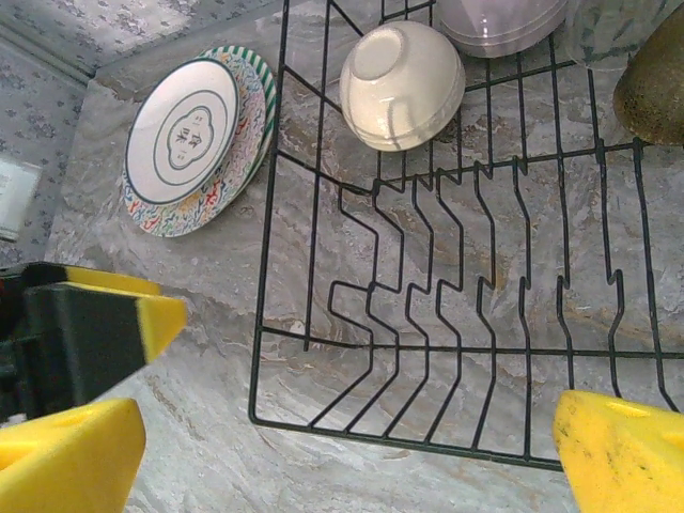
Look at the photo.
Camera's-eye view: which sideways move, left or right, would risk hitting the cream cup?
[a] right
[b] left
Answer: a
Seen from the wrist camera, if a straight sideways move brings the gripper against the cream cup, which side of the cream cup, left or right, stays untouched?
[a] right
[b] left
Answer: a
